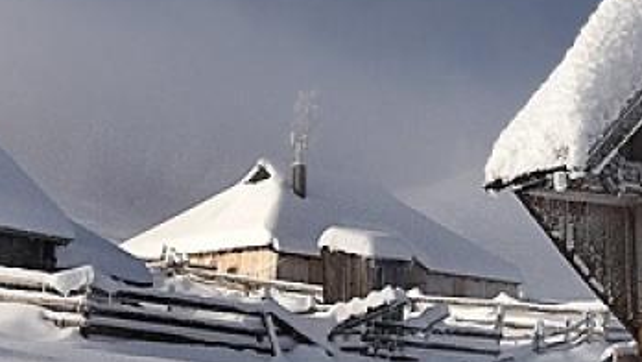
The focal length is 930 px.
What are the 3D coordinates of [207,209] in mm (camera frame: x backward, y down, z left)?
(-43368, 1368, 5333)

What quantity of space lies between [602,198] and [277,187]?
36.5 m

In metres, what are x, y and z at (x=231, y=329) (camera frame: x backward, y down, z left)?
(-16.29, 2.64, 1.59)

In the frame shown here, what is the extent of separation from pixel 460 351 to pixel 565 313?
26.2 ft

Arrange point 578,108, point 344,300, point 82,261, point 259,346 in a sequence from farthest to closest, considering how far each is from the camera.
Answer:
point 344,300, point 82,261, point 259,346, point 578,108

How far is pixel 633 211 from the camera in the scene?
14.2ft

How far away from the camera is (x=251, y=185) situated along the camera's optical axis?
42538 mm

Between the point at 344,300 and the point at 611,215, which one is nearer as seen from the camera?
the point at 611,215

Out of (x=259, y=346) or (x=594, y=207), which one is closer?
(x=594, y=207)

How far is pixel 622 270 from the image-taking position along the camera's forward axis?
166 inches

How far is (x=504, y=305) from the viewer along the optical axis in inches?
1128

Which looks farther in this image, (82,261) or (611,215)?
(82,261)

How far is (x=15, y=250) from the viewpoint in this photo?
84.7ft

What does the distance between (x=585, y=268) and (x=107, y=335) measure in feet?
39.5

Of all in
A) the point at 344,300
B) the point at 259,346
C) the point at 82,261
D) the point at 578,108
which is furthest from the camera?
the point at 344,300

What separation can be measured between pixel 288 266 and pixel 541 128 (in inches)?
1305

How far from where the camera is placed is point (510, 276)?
138 feet

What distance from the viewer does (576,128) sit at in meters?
3.87

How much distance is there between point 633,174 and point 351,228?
114ft

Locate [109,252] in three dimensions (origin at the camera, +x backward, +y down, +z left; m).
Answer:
(-29.57, 2.30, 6.81)

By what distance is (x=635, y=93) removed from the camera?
13.1 ft

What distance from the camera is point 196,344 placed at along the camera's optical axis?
15.9m

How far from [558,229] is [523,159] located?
37 cm
